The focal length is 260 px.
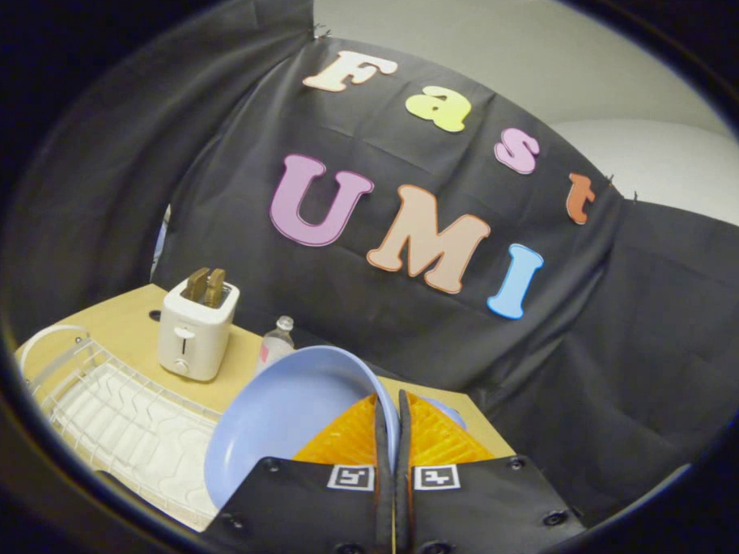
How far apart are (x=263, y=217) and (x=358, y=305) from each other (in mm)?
472

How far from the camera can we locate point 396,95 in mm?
816

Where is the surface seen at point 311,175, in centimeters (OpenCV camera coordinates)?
(-20.3, -39.4, 82.1)

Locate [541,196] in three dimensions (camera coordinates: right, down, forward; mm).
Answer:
(703, -403, 890)

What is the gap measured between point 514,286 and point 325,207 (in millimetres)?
761

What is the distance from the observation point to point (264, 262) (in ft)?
2.763

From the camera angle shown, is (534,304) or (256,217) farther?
(534,304)

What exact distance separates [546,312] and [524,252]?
298 mm

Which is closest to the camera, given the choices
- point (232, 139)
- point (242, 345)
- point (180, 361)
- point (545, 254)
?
point (180, 361)

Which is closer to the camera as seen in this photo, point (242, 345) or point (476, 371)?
point (242, 345)

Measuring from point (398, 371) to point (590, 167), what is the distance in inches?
58.52

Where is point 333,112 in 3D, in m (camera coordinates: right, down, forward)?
(-0.154, -0.704, 0.800)

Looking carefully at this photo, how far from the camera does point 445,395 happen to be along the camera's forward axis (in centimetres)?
77.6

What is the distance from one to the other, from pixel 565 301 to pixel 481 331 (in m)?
0.436

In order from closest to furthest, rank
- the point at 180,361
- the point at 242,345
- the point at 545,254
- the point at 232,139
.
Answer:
the point at 180,361 → the point at 242,345 → the point at 232,139 → the point at 545,254

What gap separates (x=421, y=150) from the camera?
842 millimetres

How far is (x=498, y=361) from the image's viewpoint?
907 mm

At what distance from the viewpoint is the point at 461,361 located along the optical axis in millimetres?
892

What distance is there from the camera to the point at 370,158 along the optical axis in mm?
832

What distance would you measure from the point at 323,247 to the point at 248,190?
14.21 inches

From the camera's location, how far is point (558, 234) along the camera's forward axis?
0.910 metres

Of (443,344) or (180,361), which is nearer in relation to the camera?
(180,361)

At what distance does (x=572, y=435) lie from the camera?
2.075ft
